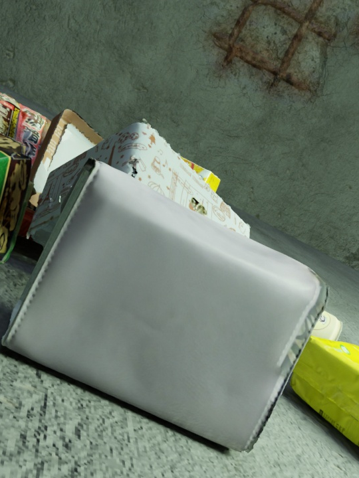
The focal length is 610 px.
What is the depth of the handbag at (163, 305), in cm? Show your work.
Opposite edges: (44, 249), (291, 373)
Physical span ~ 20.4 cm
Span in pixels = sqrt((291 - 44)**2 + (373 - 249)**2) = 276 px
Depth = focal length * physical span / span in pixels = 610 * 20.4 / 276 = 45.1 cm
